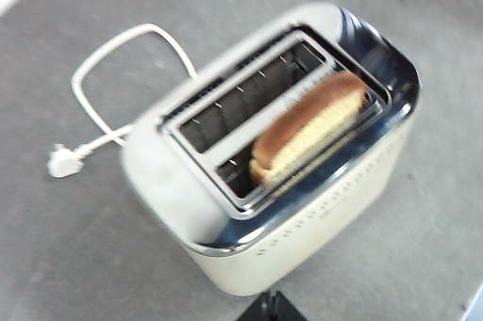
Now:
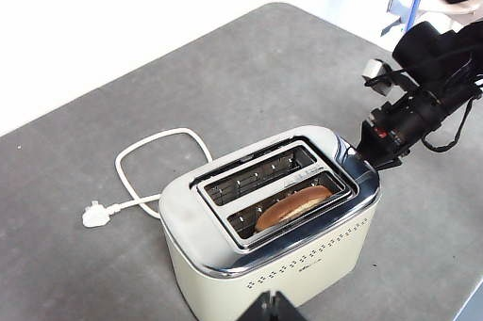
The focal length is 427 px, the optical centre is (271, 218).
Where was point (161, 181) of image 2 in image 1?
[135, 102]
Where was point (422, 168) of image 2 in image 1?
[460, 32]
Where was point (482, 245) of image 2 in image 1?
out of view
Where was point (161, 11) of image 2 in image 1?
out of view
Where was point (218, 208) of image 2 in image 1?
[201, 157]
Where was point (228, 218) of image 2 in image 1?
[217, 171]
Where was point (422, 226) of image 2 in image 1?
[466, 115]
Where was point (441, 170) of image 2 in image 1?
out of view
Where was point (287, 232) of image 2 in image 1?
[299, 178]
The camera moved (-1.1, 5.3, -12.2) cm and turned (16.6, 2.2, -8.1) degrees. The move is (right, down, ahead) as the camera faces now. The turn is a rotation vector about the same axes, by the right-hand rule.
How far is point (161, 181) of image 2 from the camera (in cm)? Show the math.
Same point in image 1: (135, 102)
Lens distortion: small
With the camera's turn undone = (135, 102) rotated by (-16.6, -2.2, 8.1) degrees = (131, 209)
Disparity in x = 131 - 161 = -30 px
Pixels from centre = 131 - 271 = -140 px
Depth = (focal length * move right - pixels from centre * move ahead) / disparity = (427 * (-1.1) - (-140) * (-12.2)) / (-30) = (-469.7 - 1708) / (-30) = -2177.7 / (-30) = 72.6 cm
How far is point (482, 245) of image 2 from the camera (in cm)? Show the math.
Same point in image 1: out of view, so can't triangulate
Estimated depth ≈ 67.6 cm
